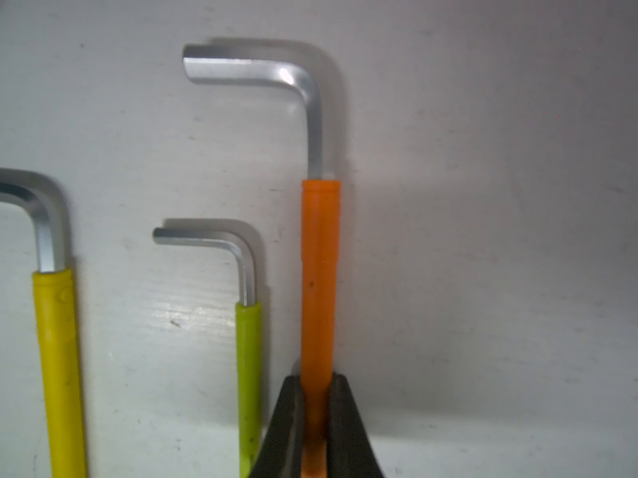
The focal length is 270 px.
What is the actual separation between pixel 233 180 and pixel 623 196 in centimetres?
10.9

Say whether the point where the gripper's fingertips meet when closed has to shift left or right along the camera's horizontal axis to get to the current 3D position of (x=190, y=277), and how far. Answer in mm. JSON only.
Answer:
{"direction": "left", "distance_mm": 34}

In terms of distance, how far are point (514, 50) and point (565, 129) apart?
0.024 metres

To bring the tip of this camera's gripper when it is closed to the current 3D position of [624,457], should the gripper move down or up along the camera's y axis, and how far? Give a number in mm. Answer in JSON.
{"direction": "down", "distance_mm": 21}

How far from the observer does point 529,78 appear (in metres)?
0.071

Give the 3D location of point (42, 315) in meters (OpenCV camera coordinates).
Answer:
(-0.078, 0.020, 0.072)

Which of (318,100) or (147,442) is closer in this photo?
(318,100)

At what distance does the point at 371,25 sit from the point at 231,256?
0.067m

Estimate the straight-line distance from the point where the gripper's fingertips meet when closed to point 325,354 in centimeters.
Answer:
2.6

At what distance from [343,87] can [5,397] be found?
0.455ft

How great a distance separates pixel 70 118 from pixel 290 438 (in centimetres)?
9.5

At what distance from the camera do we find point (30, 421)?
0.280ft

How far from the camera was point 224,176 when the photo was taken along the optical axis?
7.3cm

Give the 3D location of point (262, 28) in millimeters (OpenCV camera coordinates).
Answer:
(-14, -49, 66)

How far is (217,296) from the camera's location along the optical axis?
0.079 m

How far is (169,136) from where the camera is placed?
69 millimetres

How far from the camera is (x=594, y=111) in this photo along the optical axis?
0.074 meters

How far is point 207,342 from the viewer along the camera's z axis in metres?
0.082

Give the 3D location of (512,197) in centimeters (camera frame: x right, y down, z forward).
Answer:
(5.4, -1.1, 7.8)

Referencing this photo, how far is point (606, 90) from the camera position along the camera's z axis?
7.3 centimetres

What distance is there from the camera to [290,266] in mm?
78

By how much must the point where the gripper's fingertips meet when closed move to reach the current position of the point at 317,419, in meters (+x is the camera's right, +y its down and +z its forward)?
(0.003, -0.001, -0.016)

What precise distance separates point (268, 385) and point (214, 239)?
4.7 cm
